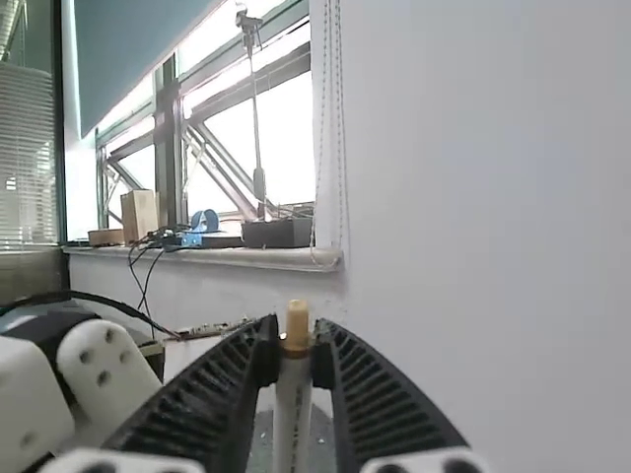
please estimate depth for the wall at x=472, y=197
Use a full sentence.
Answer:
The distance from the camera to the wall at x=472, y=197 is 50.7 cm.
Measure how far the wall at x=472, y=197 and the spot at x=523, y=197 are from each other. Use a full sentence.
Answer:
The real-world distance between the wall at x=472, y=197 and the spot at x=523, y=197 is approximately 5.7 cm.
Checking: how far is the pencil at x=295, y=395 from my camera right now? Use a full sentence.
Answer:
The distance between the lens and the pencil at x=295, y=395 is 12.4 cm.
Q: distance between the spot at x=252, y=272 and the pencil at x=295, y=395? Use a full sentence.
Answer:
The spot at x=252, y=272 and the pencil at x=295, y=395 sit about 76.4 cm from each other.
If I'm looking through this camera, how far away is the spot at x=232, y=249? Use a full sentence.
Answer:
Looking through the camera, the spot at x=232, y=249 is about 93.7 cm away.
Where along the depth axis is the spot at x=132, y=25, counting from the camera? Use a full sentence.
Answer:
The spot at x=132, y=25 sits 134.2 cm from the camera.
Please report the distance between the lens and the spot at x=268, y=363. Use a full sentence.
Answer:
The image puts the spot at x=268, y=363 at a depth of 11.7 cm.
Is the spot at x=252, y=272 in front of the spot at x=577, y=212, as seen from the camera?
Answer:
Nope
